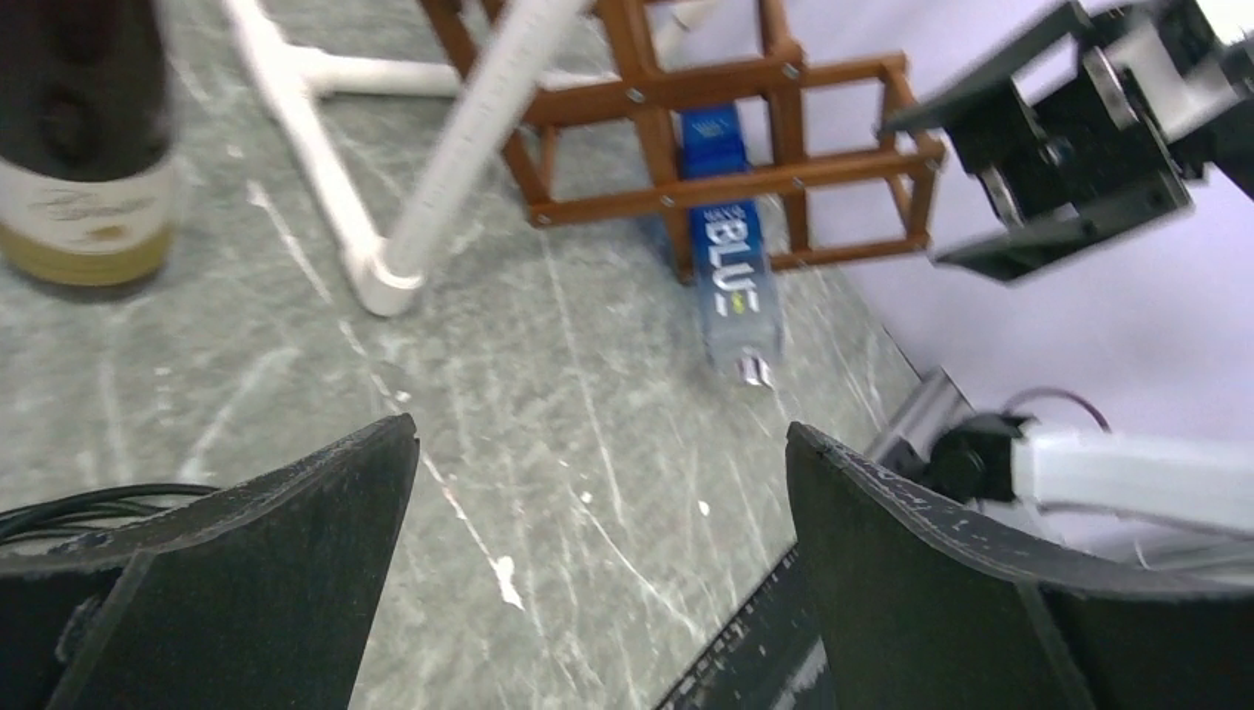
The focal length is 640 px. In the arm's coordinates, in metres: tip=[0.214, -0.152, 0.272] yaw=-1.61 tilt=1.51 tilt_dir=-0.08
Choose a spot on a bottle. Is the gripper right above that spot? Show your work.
Bottle: pixel (85, 74)
Going straight down, the gripper lands at: (347, 633)
Offset right in the image ≈ -0.167 m
Offset up in the image ≈ 0.149 m
Image right, in the arm's axes = (cos(yaw), sin(yaw)) = (cos(-1.61), sin(-1.61)) = (-0.039, -0.999)
Image up, in the arm's axes = (-sin(yaw), cos(yaw)) = (0.999, -0.039)
Move = offset right × image right + offset up × image up = -0.167 × (-0.039, -0.999) + 0.149 × (0.999, -0.039) = (0.155, 0.161) m
Target = tip + move = (0.214, -0.152) + (0.155, 0.161) = (0.369, 0.009) m
Length of the move = √(0.155² + 0.161²) = 0.223 m
Lined up (within 0.02 m)? 0.223 ≥ 0.02, so no
